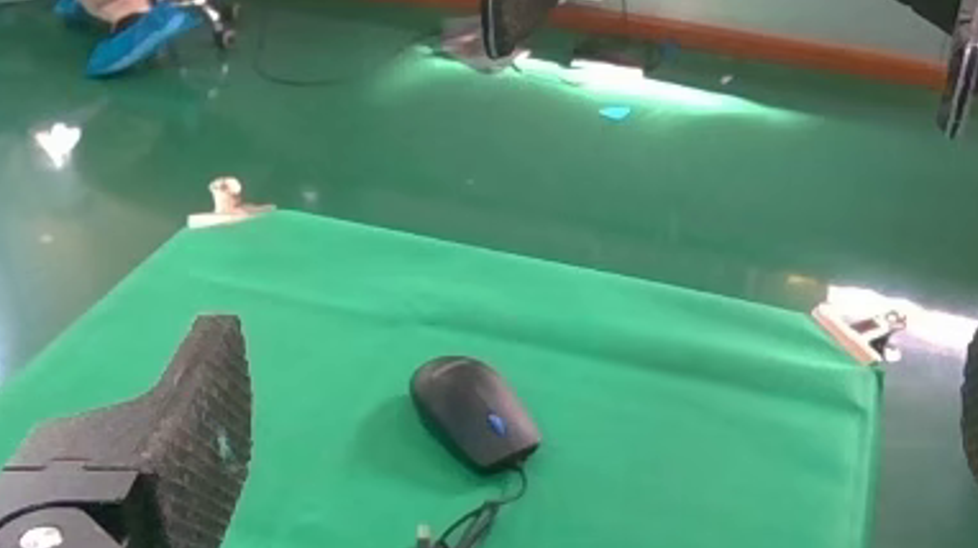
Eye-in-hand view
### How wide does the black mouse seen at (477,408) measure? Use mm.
66 millimetres.

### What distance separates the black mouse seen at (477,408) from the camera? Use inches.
30.0 inches.

